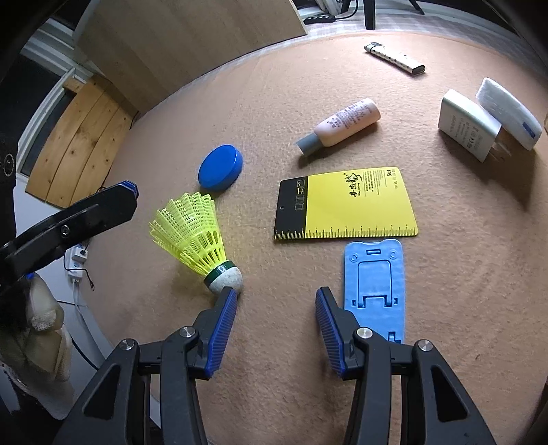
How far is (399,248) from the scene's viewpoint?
109 millimetres

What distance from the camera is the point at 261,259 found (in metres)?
0.15

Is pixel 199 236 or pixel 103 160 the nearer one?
pixel 199 236

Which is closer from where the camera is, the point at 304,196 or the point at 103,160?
the point at 304,196

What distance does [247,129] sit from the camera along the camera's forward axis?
8.12 inches

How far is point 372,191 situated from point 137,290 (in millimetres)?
284

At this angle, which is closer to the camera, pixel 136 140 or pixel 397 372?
pixel 397 372

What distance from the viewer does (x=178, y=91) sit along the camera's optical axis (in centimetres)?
39.3

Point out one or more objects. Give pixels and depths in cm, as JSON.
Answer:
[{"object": "counter", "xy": [274, 393], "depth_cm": 12.2}]

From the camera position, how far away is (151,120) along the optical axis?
1.365 ft

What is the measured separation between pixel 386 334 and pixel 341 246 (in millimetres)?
62

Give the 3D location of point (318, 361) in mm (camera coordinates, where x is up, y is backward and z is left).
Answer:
(-78, -117, -27)

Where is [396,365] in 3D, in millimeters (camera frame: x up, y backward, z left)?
(-49, -61, -46)

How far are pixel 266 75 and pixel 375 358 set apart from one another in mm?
320

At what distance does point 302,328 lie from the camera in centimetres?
12.8

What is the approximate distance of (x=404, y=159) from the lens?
4.86 inches

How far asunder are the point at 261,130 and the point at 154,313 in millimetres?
229

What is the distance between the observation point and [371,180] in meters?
0.13
